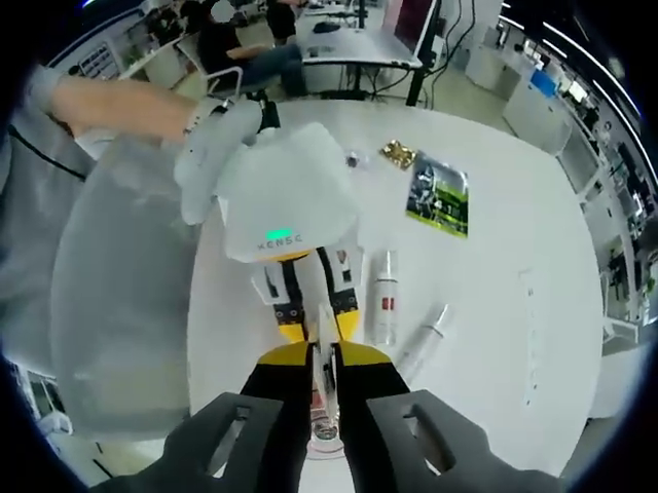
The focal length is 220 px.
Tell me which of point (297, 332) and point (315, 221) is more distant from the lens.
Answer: Point (297, 332)
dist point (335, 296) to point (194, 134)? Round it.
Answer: 6 in
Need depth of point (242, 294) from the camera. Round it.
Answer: 11 in
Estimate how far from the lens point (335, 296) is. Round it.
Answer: 7 in
